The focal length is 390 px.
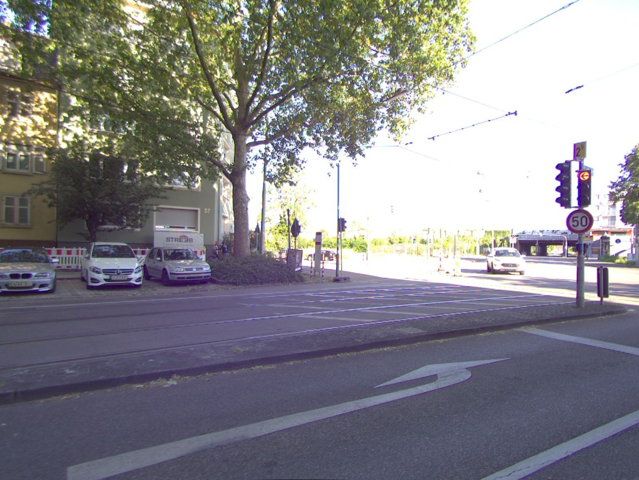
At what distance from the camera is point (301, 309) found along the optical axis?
872 cm

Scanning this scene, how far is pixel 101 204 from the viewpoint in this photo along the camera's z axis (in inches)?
802

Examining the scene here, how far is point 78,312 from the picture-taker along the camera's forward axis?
7582 mm

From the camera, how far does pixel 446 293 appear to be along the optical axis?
12.3 meters

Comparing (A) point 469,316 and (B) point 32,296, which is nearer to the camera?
(A) point 469,316

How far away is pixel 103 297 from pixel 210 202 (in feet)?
61.0

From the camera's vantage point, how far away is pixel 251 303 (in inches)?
359

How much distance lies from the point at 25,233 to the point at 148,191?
7651 mm

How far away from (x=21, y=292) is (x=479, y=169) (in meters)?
29.5

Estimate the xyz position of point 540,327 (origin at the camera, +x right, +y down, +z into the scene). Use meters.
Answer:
(4.03, 1.54, 7.35)

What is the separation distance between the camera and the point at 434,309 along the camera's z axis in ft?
30.0

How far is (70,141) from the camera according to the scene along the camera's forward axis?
23010mm

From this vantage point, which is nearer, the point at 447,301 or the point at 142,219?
the point at 447,301

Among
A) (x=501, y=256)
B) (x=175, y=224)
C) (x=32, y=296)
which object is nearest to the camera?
(x=32, y=296)

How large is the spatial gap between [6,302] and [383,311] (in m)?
8.71

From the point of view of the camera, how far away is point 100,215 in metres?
21.2

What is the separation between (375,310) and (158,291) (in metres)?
7.08

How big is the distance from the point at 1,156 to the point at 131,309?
20.3m

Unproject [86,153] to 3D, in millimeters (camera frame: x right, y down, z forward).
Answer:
(-14448, -5140, 23888)

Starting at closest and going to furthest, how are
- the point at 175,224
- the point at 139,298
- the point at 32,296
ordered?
the point at 139,298, the point at 32,296, the point at 175,224

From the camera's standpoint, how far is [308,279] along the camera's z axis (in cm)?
1751

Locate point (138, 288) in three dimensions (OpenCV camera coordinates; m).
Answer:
(-6.14, 1.57, 13.05)

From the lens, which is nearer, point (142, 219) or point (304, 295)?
point (304, 295)
